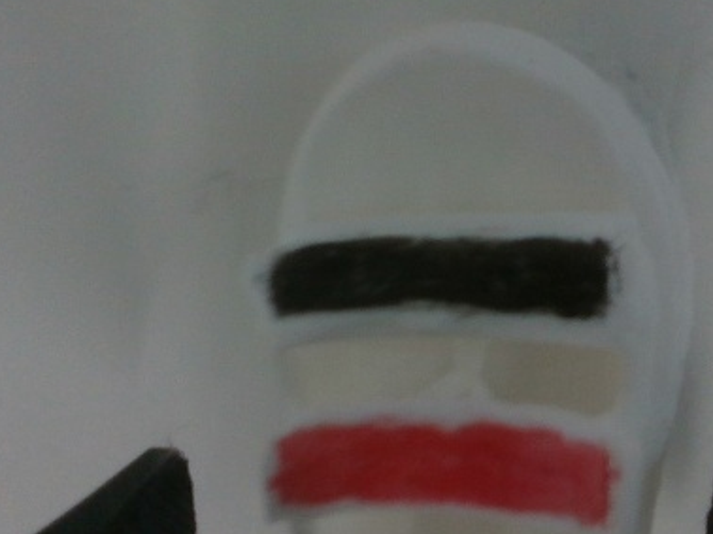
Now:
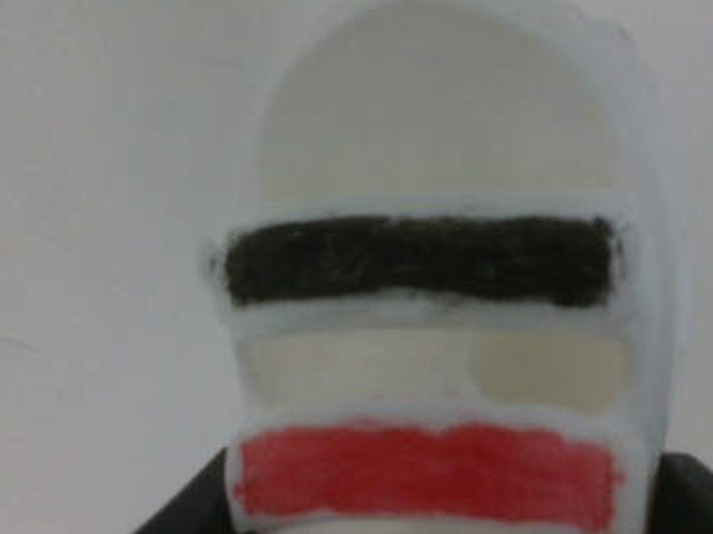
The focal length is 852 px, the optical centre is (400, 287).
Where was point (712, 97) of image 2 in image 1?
out of view
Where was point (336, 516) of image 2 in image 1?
moved
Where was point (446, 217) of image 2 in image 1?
moved
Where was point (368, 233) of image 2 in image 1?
moved
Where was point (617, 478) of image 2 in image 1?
on the gripper
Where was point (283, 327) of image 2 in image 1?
moved
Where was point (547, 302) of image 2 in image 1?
moved
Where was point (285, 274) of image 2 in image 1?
moved
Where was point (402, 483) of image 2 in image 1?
moved
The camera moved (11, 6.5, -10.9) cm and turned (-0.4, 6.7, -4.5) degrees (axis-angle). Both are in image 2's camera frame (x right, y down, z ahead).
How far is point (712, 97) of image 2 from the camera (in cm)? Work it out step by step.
In image 1: out of view, so can't triangulate
Depth by eye ≈ 20.9 cm
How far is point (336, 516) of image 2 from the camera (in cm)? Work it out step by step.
In image 1: it moved, so can't triangulate
Depth by eye ≈ 9.2 cm
